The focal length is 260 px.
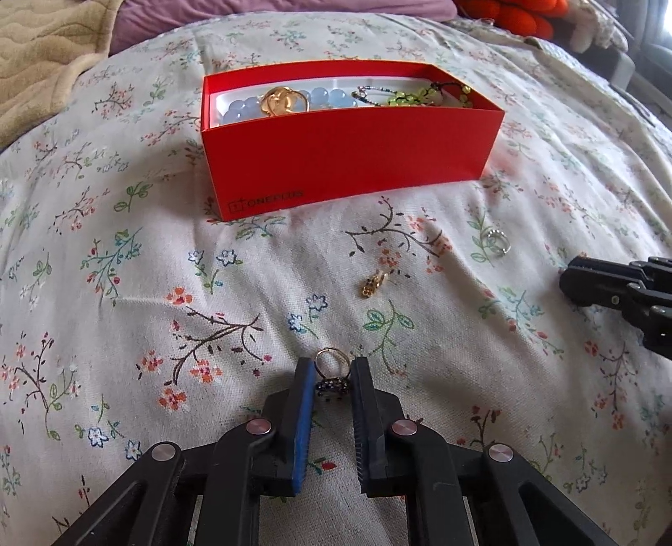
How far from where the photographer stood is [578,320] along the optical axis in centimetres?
13.5

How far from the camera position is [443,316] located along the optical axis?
0.432ft

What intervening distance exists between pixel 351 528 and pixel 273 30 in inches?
18.81

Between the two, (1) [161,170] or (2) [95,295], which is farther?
(1) [161,170]

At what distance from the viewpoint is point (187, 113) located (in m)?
0.207

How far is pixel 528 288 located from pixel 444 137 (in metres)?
0.102

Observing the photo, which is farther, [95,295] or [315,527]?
[95,295]

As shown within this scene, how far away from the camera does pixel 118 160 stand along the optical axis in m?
0.174

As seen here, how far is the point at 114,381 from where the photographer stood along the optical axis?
99 millimetres

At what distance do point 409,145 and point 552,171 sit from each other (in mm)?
167

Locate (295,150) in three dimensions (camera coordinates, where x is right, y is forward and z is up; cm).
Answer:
(-2.1, 14.0, 6.5)

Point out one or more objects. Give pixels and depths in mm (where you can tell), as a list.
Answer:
- silver ring [498, 244]
- red box [349, 156]: 152 mm
- gold ring [332, 372]
- bedspread [126, 294]: 121 mm
- gold charm [372, 286]: 138 mm

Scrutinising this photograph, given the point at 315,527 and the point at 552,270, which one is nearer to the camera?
the point at 315,527

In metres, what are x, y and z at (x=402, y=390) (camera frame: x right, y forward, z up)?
(0.027, 0.112, -0.045)

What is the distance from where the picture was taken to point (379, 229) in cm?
15.8

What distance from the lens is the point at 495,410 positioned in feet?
0.354

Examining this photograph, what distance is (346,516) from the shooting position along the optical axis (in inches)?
3.21

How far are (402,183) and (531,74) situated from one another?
421mm
